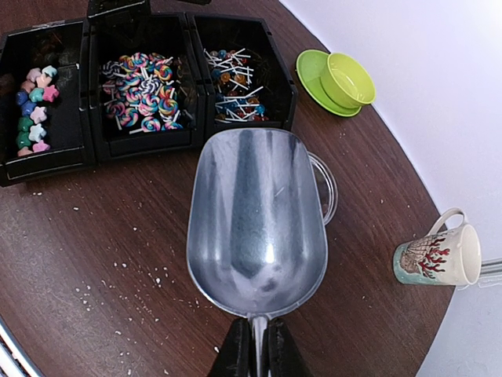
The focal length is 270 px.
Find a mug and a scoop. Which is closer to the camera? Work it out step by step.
Mug: pixel (445, 258), depth ≈ 30.8 cm
Scoop: pixel (256, 245), depth ≈ 11.7 cm
Comparison: 11.7 < 30.8
Closer: scoop
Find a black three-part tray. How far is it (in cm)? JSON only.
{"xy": [84, 139], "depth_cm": 22.4}
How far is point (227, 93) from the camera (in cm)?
35.6
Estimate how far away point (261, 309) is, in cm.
9.4
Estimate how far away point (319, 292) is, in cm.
33.7
